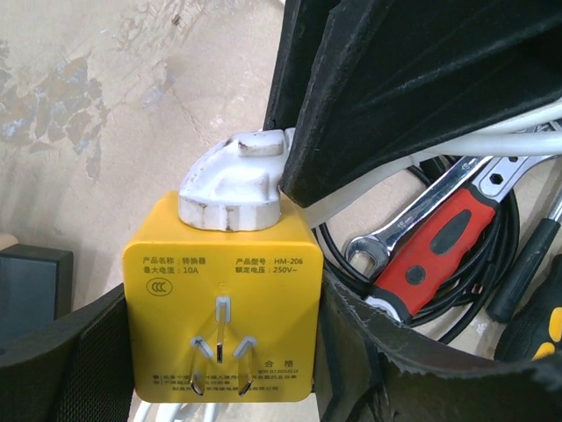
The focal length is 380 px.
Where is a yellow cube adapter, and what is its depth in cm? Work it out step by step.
Pixel: (223, 287)
Edge pixels: (126, 297), (319, 297)
Size in the image = 319 - 126 = 193 px
Physical size ≈ 5.8 cm
Distance from the camera = focal length * physical size / size in the image = 380 * 5.8 / 193 = 11.4 cm
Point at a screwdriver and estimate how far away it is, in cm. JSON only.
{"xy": [533, 338], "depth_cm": 24.5}
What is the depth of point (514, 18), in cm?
8.4
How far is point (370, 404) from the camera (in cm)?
9.1
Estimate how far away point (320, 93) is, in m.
0.096
